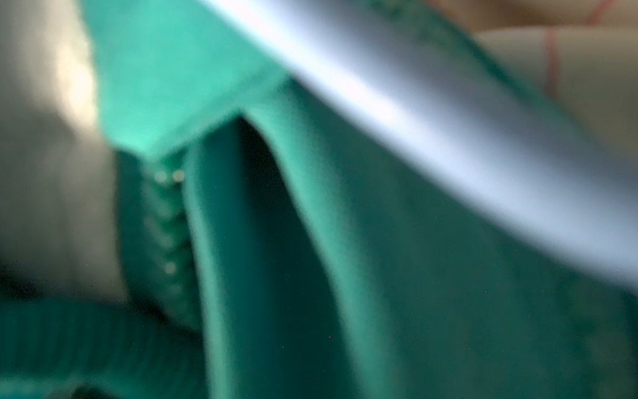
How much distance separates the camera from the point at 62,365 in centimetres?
6.6

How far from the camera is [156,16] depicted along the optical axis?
45 mm

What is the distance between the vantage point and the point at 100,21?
0.151ft

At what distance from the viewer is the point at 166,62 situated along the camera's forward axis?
0.154 ft

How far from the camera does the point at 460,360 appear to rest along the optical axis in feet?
0.219

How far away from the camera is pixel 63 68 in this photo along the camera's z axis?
4.9 centimetres

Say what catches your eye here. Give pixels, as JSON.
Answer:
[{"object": "teal jacket", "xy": [405, 307]}, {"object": "pale hanger wire", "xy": [289, 43]}]

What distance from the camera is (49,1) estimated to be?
0.046 m
